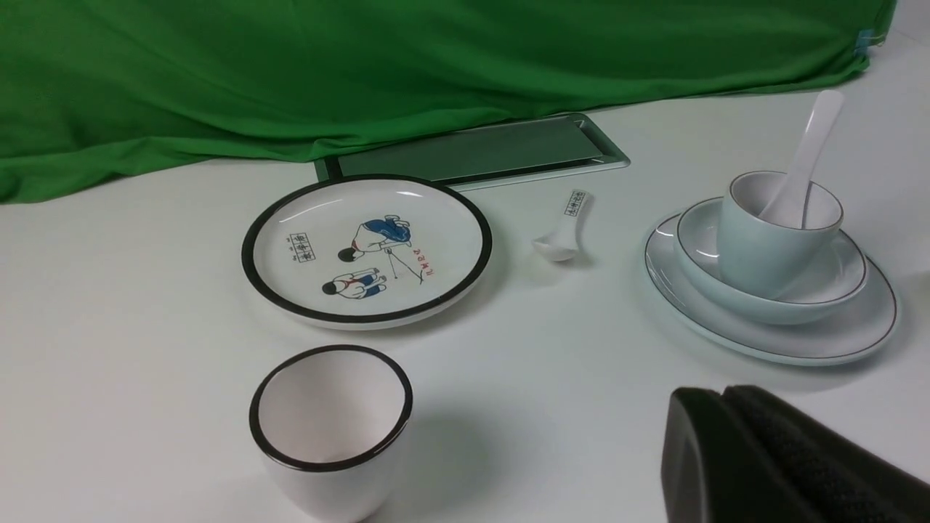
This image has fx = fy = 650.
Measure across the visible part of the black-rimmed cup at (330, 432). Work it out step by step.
Real span: about 7.3 cm
Opposite edges: (248, 420), (405, 443)
Span in the image = sqrt((405 - 248)^2 + (443 - 420)^2) = 159 px
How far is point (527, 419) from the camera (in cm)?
40.8
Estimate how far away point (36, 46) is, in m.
0.55
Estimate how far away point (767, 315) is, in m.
0.45
